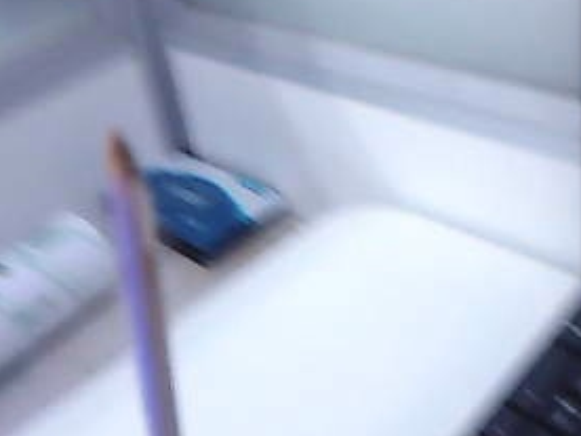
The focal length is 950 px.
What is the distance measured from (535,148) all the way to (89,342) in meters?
0.321

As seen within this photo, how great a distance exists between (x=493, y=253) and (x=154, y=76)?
33.0 centimetres

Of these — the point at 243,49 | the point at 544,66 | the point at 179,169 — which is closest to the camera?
the point at 544,66

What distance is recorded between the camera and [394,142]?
2.025 feet

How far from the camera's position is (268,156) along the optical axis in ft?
2.420

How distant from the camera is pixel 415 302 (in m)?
0.560

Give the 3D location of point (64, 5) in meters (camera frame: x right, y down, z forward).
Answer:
(-0.168, -0.158, 0.714)

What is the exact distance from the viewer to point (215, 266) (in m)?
0.702

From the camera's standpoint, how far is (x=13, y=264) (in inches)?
25.41

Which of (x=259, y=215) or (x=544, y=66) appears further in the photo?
(x=259, y=215)

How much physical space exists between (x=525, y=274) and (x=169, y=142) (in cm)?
36.4

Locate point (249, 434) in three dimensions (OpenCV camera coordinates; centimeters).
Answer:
(-2.1, 11.2, 49.7)

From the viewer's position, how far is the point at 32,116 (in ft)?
2.322

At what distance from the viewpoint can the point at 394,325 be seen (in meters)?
0.547

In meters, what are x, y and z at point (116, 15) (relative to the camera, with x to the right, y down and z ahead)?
(-0.133, -0.155, 0.736)

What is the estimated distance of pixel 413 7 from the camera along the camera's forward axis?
566 mm

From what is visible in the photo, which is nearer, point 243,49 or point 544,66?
point 544,66

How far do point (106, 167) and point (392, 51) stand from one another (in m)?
0.281

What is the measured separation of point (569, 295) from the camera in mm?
541

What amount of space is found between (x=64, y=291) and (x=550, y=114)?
0.340 m

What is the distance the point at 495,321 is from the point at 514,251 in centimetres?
6.6

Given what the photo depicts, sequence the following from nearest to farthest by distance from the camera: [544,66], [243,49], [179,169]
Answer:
[544,66] → [243,49] → [179,169]
